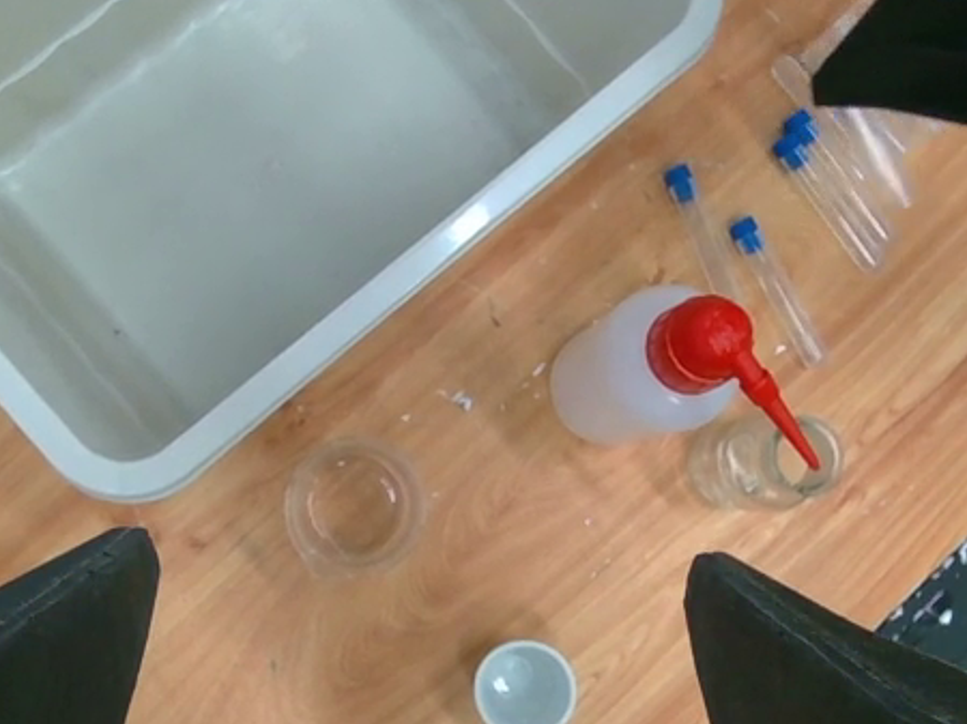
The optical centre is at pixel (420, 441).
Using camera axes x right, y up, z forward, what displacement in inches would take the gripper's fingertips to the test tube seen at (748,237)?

(6.5, 4.8, 12.4)

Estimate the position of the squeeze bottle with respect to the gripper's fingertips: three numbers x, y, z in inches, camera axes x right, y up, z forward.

(3.4, 1.8, 7.7)

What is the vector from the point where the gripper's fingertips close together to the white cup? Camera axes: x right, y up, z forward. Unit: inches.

(1.8, -3.5, 10.8)

